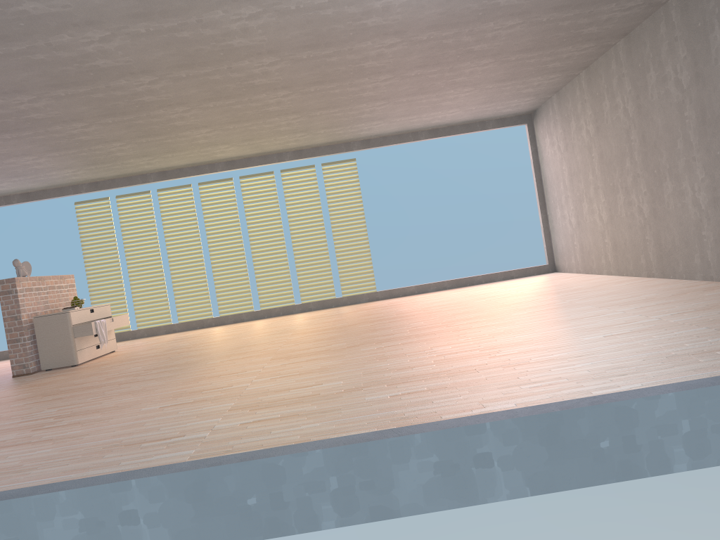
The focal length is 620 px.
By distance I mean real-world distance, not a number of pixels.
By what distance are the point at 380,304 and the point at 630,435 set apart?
23.0ft

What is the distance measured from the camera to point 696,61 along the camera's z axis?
5158 mm

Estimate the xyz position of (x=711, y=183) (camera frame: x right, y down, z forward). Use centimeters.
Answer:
(294, -73, 521)

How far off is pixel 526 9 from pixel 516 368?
329 cm

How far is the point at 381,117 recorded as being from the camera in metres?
8.18

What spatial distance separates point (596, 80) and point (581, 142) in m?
0.92

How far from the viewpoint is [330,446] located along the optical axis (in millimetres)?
1838

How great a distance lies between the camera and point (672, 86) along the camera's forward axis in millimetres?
5573

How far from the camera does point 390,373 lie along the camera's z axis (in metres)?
3.55

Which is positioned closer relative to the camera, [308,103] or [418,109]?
[308,103]

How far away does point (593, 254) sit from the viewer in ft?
26.2

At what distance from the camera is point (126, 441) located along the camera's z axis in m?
2.92

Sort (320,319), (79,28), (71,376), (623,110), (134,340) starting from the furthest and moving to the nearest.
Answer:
(134,340), (320,319), (623,110), (71,376), (79,28)

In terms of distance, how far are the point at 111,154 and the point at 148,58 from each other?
11.1 feet

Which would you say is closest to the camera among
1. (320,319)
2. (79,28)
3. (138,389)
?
(79,28)

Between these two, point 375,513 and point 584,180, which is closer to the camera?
point 375,513

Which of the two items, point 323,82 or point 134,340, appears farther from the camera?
point 134,340

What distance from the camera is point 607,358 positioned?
10.0ft

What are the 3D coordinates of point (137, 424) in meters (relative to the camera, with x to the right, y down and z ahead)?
(-1.16, 0.81, 3.26)

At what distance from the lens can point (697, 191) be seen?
214 inches

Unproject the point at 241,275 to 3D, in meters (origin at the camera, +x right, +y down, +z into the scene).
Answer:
(-1.82, 0.09, 9.60)

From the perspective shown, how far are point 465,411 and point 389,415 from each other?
33cm

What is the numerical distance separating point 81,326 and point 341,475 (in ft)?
19.1
